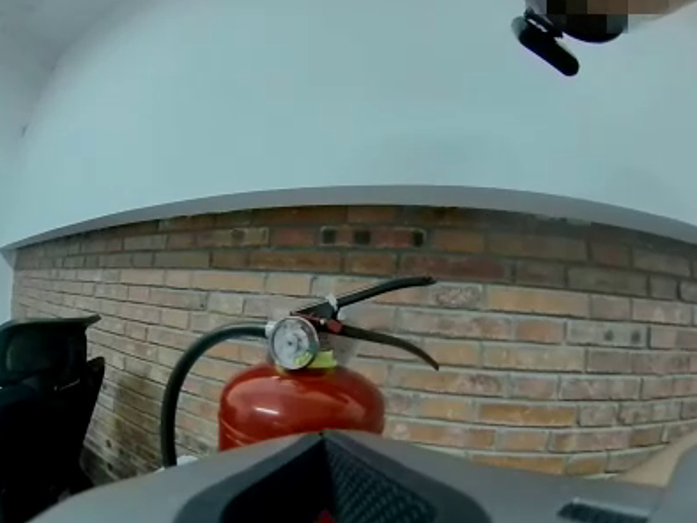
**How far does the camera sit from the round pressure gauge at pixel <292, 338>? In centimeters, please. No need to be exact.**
The round pressure gauge at pixel <292, 338> sits about 18 cm away.

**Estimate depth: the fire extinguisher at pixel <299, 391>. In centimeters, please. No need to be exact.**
Roughly 17 cm from the viewpoint.

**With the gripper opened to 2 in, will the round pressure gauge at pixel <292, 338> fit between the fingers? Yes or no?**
Yes

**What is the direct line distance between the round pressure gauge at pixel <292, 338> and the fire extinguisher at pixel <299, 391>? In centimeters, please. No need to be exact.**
I'd say 4 cm.

